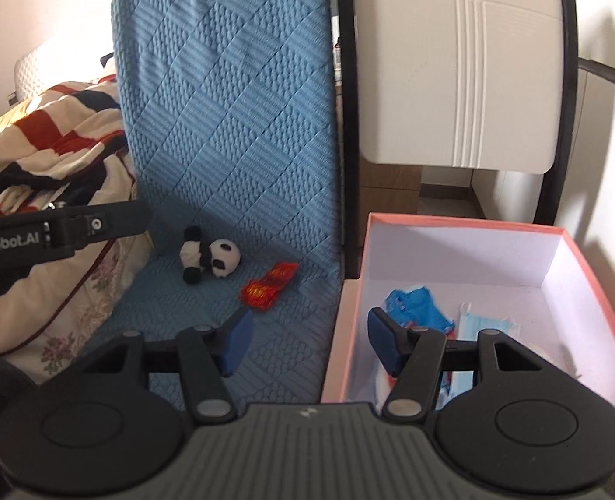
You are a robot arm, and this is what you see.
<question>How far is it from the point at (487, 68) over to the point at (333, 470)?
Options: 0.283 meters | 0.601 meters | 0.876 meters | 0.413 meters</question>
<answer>0.413 meters</answer>
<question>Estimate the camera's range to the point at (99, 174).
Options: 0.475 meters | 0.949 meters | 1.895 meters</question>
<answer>0.475 meters</answer>
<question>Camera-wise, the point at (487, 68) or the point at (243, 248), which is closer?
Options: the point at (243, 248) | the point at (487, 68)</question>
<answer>the point at (487, 68)</answer>
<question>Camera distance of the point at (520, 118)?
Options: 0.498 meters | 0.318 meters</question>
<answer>0.318 meters</answer>
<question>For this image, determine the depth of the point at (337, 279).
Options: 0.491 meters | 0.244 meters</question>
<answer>0.491 meters</answer>
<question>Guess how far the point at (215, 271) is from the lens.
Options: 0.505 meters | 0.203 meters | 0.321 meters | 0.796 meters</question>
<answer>0.505 meters</answer>
